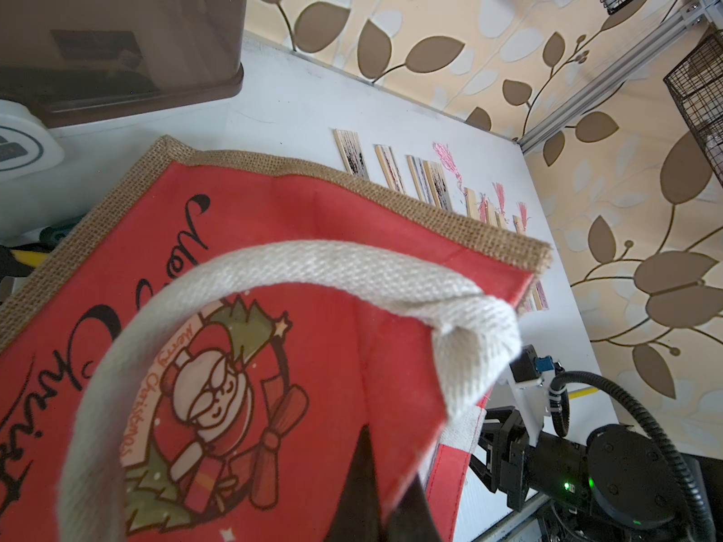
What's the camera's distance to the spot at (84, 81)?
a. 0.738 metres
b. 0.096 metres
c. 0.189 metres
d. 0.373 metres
c. 0.189 metres
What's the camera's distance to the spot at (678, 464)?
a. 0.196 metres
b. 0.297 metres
a. 0.196 metres
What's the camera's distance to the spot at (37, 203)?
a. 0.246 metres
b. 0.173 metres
a. 0.246 metres
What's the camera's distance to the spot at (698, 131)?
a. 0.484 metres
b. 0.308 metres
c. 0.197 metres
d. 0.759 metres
a. 0.484 metres
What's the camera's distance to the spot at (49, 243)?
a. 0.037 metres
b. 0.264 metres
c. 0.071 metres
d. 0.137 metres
b. 0.264 metres
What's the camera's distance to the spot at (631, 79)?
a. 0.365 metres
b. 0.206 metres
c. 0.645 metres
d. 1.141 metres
c. 0.645 metres
